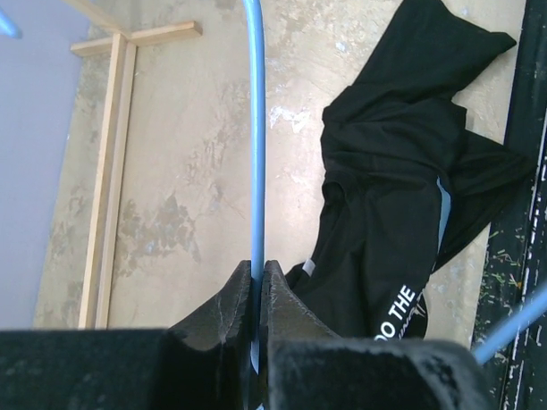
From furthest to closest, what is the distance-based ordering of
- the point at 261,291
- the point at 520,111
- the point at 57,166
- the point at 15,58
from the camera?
1. the point at 57,166
2. the point at 15,58
3. the point at 520,111
4. the point at 261,291

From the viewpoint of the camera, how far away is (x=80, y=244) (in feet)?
2.028

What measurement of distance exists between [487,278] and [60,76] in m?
0.746

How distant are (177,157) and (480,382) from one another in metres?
0.556

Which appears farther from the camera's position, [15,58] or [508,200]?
[15,58]

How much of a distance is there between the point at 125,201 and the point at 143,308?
17.8cm

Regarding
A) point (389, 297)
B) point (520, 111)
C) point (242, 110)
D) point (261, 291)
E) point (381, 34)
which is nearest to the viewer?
point (261, 291)

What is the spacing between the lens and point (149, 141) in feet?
1.892

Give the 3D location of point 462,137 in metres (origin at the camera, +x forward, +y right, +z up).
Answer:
(0.377, 0.208, 0.075)

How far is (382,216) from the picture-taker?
1.208 feet

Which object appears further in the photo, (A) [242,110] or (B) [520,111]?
(A) [242,110]

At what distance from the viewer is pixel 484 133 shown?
0.391m

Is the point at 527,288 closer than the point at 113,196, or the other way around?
the point at 527,288

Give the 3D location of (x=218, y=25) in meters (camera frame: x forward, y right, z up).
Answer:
(0.547, -0.086, 0.282)

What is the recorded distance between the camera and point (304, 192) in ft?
1.530

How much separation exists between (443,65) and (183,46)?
39.8 cm

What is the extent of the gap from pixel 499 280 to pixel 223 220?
1.163 ft

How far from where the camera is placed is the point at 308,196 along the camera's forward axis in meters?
0.463

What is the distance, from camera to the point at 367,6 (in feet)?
1.501

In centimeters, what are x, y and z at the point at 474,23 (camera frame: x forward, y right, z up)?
(40.6, 23.8, 21.5)

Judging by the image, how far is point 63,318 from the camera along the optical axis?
0.617 metres

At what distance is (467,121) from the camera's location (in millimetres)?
399

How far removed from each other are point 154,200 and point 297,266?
0.265 m
